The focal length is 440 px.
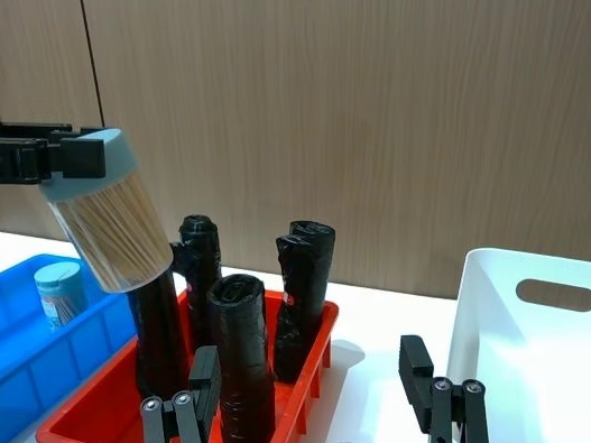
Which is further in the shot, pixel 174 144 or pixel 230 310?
pixel 174 144

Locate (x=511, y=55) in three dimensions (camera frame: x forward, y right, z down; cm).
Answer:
(48.3, 24.1, -18.5)

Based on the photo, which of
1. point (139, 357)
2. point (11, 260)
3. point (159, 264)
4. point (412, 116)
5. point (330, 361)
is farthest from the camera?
point (11, 260)

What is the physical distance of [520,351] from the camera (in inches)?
19.79

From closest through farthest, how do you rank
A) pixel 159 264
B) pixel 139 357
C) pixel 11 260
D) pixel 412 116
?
1. pixel 159 264
2. pixel 139 357
3. pixel 412 116
4. pixel 11 260

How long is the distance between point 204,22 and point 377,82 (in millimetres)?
244

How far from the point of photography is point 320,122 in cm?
58.2

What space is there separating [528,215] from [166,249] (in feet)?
1.50

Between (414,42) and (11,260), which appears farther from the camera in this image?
(11,260)

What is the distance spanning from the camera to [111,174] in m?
0.22

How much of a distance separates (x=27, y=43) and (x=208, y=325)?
54.0 centimetres

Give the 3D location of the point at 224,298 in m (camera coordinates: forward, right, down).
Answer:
(0.324, -0.052, 0.057)

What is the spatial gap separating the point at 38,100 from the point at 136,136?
186 mm

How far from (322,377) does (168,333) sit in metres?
0.18

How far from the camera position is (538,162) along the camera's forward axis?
0.51 m

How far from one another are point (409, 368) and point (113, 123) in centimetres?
65.9

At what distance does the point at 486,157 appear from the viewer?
0.53m

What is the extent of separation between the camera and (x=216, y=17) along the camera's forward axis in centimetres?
57.5

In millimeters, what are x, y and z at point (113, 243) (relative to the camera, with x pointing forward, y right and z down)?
(237, -97, 12)

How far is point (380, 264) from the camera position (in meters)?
0.63

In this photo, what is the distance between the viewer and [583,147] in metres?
0.49

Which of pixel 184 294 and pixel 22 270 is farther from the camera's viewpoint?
pixel 22 270

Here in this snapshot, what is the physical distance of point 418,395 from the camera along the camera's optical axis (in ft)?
0.46
